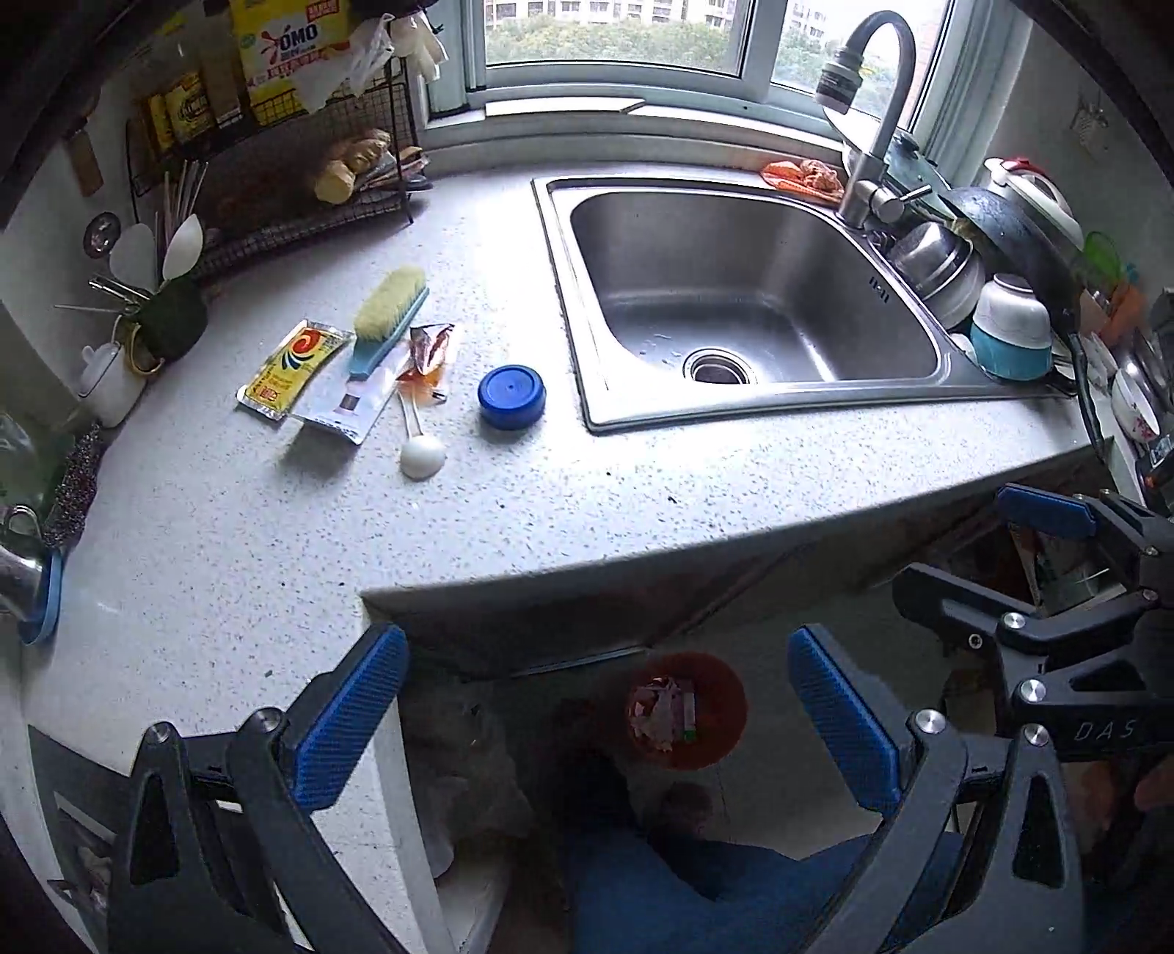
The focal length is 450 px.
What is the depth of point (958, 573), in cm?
92.5
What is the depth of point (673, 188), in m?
0.481
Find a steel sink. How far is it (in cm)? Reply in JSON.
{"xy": [741, 293], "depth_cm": 62.9}
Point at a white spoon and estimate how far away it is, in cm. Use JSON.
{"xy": [421, 447], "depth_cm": 26.4}
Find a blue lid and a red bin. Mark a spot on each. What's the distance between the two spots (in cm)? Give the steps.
Blue lid: pixel (511, 395), depth ≈ 27.2 cm
Red bin: pixel (690, 709), depth ≈ 83.2 cm
Difference across the image ≈ 56.8 cm
Depth difference = 83.2 - 27.2 = 56.0 cm
Straight-line distance = √(difference across the image² + depth difference²) = √(56.8² + 56.0²) = 79.8 cm
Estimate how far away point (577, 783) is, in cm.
74.0
